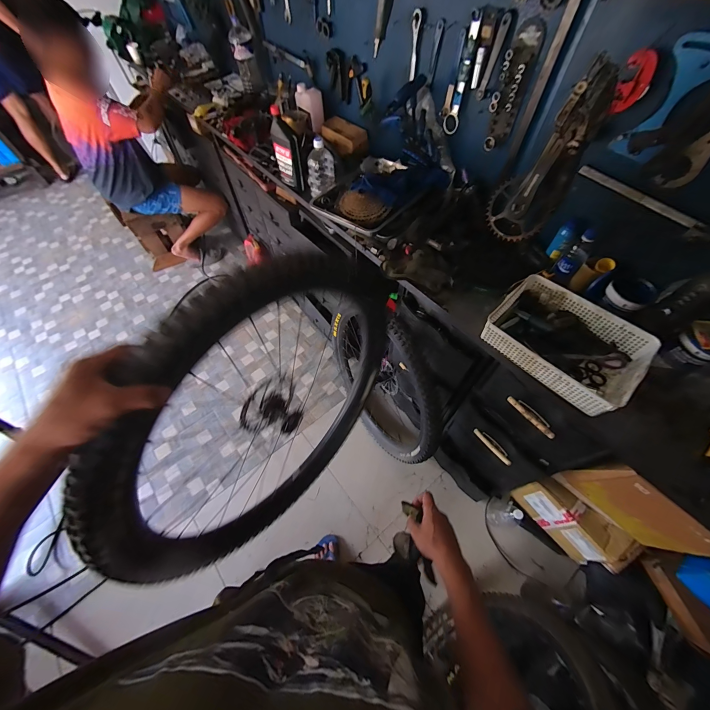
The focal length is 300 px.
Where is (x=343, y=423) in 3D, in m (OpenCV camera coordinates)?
(-0.036, 0.216, 0.947)

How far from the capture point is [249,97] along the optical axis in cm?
148.2

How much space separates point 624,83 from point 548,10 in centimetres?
24.0

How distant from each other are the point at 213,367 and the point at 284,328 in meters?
0.473

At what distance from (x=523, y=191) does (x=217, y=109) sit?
60.87 inches

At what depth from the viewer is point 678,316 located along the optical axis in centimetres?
66.8

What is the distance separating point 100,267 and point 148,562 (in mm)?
2426

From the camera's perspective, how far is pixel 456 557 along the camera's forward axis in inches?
20.44

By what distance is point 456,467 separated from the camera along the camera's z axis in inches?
50.61

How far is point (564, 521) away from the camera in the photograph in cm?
98.4

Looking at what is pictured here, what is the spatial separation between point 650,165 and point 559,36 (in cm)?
34.4

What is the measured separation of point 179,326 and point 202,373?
4.861 ft

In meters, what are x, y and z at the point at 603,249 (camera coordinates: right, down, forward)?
(0.657, -0.279, 0.794)

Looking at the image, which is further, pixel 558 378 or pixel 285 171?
pixel 285 171

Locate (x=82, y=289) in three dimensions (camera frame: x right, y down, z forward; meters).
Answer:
(-1.850, -0.447, 2.038)

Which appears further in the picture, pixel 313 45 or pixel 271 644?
pixel 313 45

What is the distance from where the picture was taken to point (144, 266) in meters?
2.117

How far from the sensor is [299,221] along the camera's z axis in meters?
1.277

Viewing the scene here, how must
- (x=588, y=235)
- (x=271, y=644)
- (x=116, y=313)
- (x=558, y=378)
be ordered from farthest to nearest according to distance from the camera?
(x=116, y=313)
(x=588, y=235)
(x=558, y=378)
(x=271, y=644)

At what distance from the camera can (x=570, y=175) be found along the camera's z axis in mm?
610

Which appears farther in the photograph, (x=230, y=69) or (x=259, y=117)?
(x=230, y=69)

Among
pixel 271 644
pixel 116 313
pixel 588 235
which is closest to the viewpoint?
pixel 271 644

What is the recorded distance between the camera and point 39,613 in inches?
44.07
